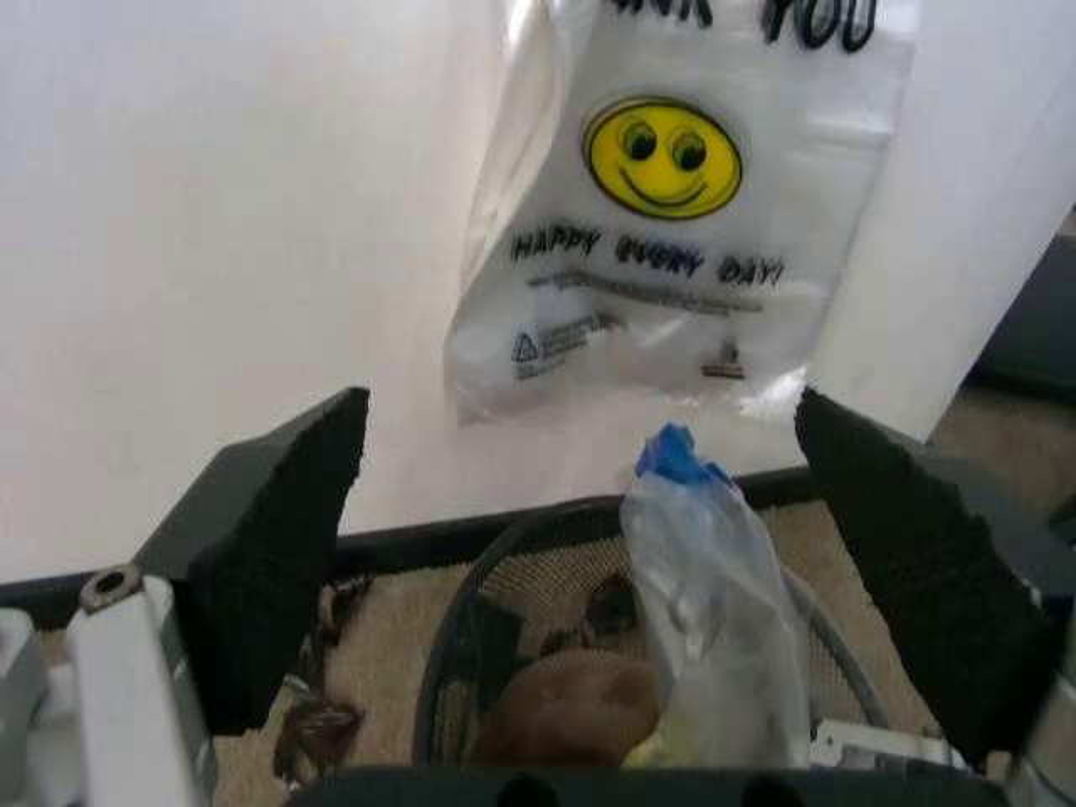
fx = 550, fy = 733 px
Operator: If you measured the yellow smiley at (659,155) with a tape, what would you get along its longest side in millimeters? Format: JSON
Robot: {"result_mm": 107}
